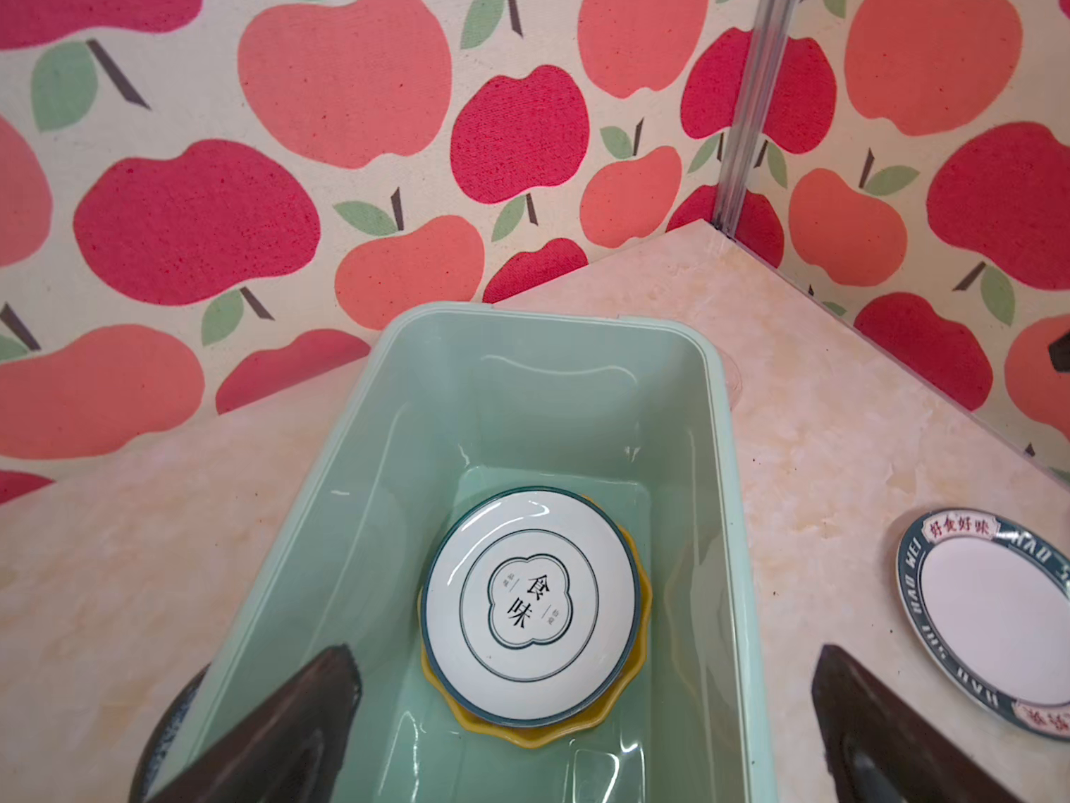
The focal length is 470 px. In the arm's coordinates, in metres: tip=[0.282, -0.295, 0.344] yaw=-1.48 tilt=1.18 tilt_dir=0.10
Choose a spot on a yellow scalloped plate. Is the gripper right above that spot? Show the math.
Yellow scalloped plate: pixel (530, 737)
Where the gripper would land: (582, 789)
Offset right in the picture ≈ -0.038 m
Offset up in the picture ≈ 0.027 m
Picture right, in the arm's axes = (cos(yaw), sin(yaw)) = (cos(-1.48), sin(-1.48)) = (0.091, -0.996)
Picture up, in the arm's axes = (-sin(yaw), cos(yaw)) = (0.996, 0.091)
Move = offset right × picture right + offset up × picture up = -0.038 × (0.091, -0.996) + 0.027 × (0.996, 0.091) = (0.023, 0.040) m
New position = tip + move = (0.282, -0.295) + (0.023, 0.040) = (0.305, -0.255) m
Distance to move = √(0.023² + 0.040²) = 0.046 m
Lined up (within 0.02 m)? 0.046 ≥ 0.02, so no
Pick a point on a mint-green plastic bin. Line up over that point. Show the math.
Mint-green plastic bin: pixel (492, 402)
Where the gripper would land: (582, 789)
Offset right in the picture ≈ -0.080 m
Offset up in the picture ≈ 0.258 m
Picture right, in the arm's axes = (cos(yaw), sin(yaw)) = (cos(-1.48), sin(-1.48)) = (0.091, -0.996)
Picture up, in the arm's axes = (-sin(yaw), cos(yaw)) = (0.996, 0.091)
Move = offset right × picture right + offset up × picture up = -0.080 × (0.091, -0.996) + 0.258 × (0.996, 0.091) = (0.250, 0.103) m
New position = tip + move = (0.282, -0.295) + (0.250, 0.103) = (0.532, -0.192) m
Distance to move = √(0.250² + 0.103²) = 0.270 m
Lined up to begin with (within 0.02 m)? 0.270 ≥ 0.02, so no
